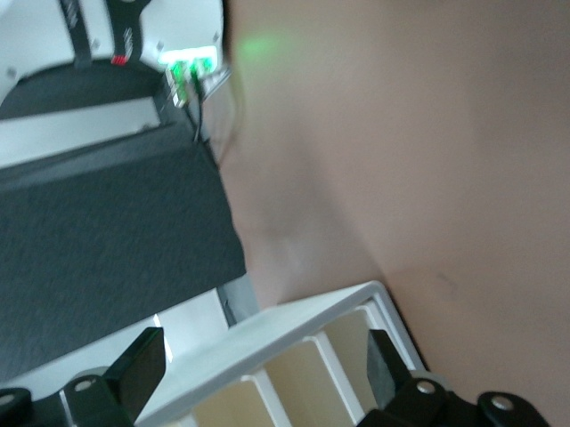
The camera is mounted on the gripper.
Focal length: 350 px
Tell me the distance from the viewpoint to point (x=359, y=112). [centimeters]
31.5 centimeters
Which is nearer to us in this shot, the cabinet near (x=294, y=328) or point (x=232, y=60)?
the cabinet near (x=294, y=328)
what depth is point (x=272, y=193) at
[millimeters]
525 millimeters
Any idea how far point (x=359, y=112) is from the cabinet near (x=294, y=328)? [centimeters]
20.5 centimeters
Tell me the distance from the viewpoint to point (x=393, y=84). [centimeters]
27.3 centimeters
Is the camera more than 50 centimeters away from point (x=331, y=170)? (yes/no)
no
